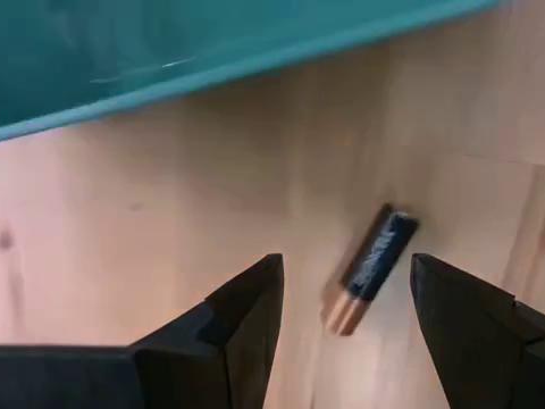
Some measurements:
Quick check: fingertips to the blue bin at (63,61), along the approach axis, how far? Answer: 38 millimeters
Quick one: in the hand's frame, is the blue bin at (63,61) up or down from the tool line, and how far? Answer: up 60 millimeters
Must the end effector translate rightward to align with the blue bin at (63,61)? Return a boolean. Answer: false
